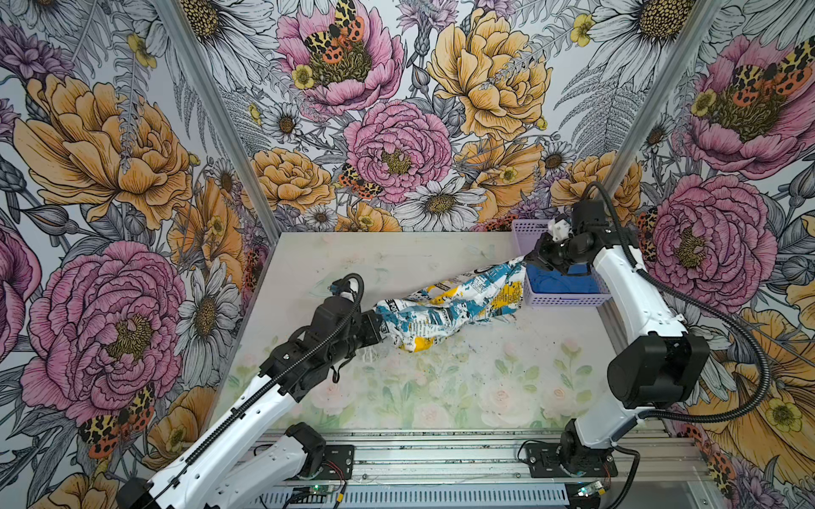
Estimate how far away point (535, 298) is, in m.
0.996
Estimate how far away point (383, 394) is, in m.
0.858
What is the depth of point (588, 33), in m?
0.784
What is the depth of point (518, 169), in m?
1.062
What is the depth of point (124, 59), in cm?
62.4
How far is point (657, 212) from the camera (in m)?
0.901
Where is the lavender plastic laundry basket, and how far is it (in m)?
(528, 233), 1.207 m
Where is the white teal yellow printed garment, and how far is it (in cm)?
(417, 320), 76.8 cm
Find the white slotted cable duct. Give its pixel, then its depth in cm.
(531, 496), 71.8 cm
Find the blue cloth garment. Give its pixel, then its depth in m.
(546, 279), 1.054 m
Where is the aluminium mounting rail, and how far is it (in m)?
(404, 456), 0.781 m
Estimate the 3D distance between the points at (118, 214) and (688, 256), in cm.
125.7
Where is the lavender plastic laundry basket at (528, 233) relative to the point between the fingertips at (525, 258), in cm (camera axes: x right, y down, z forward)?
13.2, -10.0, 35.9
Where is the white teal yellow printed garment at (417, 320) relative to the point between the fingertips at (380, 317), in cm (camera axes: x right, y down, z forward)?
8.7, 1.1, 2.7
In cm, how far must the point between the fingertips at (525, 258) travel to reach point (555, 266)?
10.4
